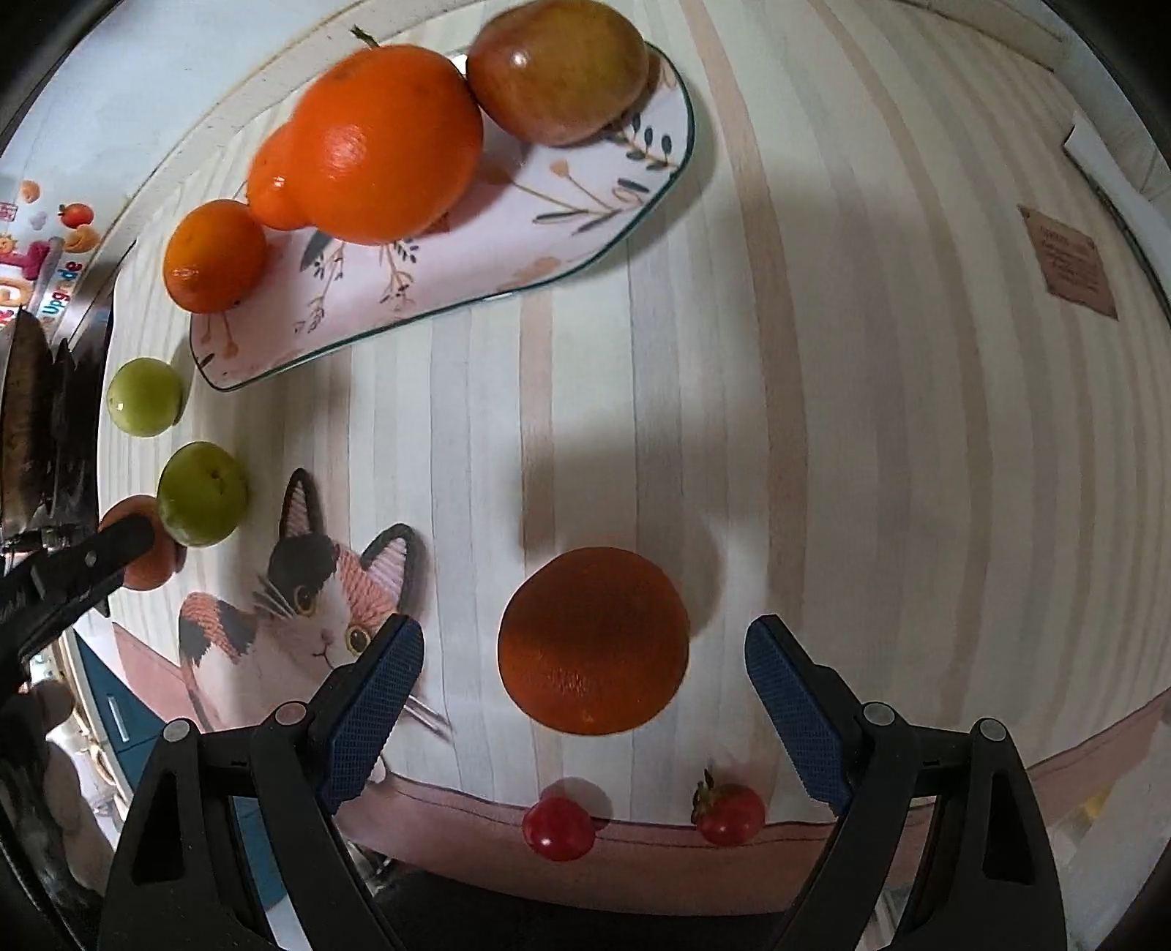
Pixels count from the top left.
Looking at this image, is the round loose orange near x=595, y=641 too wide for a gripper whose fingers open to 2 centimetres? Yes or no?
yes

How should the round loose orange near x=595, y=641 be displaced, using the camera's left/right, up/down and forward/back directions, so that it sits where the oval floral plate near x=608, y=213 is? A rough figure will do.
1 centimetre right, then 13 centimetres up, then 2 centimetres forward

